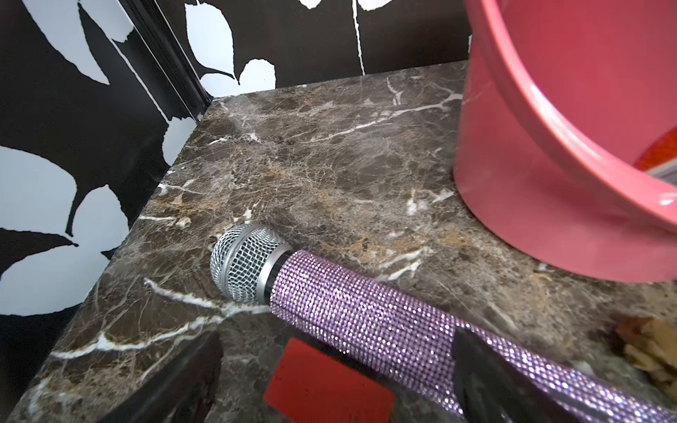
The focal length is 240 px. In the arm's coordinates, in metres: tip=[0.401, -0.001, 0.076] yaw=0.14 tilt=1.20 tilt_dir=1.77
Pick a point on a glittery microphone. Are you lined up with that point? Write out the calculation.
Glittery microphone: pixel (366, 314)
Going straight down, the gripper lands at: (342, 357)
Offset right in the image ~ 0.014 m
Offset up in the image ~ 0.015 m
Image right, in the arm's axes = (cos(yaw), sin(yaw)) = (cos(0.14), sin(0.14)) = (0.990, 0.140)
Image up, in the arm's axes = (-sin(yaw), cos(yaw)) = (-0.140, 0.990)
Move = offset right * image right + offset up * image up = 0.014 * (0.990, 0.140) + 0.015 * (-0.140, 0.990) = (0.012, 0.017) m
Goal = tip + move = (0.401, -0.001) + (0.012, 0.017) = (0.413, 0.016) m
Distance to move = sqrt(0.012**2 + 0.017**2) = 0.021 m
Lined up (within 0.02 m)? 0.021 >= 0.02, so no
